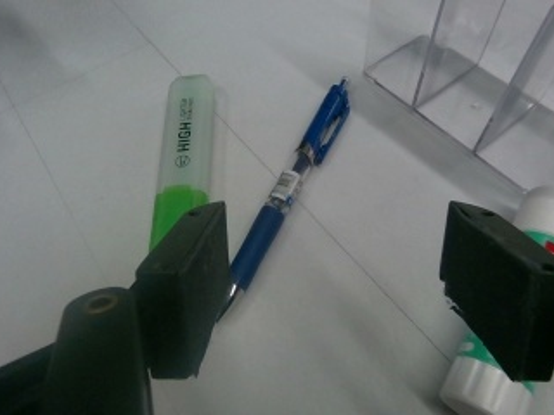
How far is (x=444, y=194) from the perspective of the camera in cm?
17.7

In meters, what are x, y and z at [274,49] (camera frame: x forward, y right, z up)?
(0.243, -0.001, 0.102)

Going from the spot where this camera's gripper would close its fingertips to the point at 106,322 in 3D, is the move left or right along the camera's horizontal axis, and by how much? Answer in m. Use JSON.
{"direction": "left", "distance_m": 0.044}

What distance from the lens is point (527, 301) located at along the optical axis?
2.58 inches

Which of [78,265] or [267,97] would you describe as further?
[267,97]

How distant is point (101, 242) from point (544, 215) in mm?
193

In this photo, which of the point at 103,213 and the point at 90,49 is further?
the point at 90,49

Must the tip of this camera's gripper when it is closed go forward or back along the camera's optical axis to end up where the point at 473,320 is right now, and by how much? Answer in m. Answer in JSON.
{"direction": "back", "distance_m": 0.028}

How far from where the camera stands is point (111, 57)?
252mm

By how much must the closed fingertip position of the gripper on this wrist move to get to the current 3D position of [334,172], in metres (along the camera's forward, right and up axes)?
(0.079, 0.013, 0.024)

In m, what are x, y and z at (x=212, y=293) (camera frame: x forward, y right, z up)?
(0.086, -0.014, -0.019)

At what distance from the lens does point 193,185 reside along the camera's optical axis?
0.177 meters

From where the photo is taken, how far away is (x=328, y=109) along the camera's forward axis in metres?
0.198

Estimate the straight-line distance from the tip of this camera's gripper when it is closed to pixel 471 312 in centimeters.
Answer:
4.4

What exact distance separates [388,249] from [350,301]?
0.030 meters

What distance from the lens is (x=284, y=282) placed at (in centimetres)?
16.3

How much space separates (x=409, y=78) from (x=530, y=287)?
0.587ft

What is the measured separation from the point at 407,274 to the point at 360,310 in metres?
0.026

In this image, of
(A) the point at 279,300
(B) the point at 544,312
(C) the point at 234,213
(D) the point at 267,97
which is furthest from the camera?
(D) the point at 267,97

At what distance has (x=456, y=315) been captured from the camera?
148 millimetres

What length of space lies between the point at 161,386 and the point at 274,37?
213 mm

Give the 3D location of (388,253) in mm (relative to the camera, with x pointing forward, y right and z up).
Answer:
(165, 50, -20)

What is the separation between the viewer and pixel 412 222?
17.2cm

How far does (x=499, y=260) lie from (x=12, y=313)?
0.617 ft

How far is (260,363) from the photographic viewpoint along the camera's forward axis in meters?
0.148

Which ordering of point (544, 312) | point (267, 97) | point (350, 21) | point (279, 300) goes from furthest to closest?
point (350, 21)
point (267, 97)
point (279, 300)
point (544, 312)

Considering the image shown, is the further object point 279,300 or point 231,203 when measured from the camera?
point 231,203
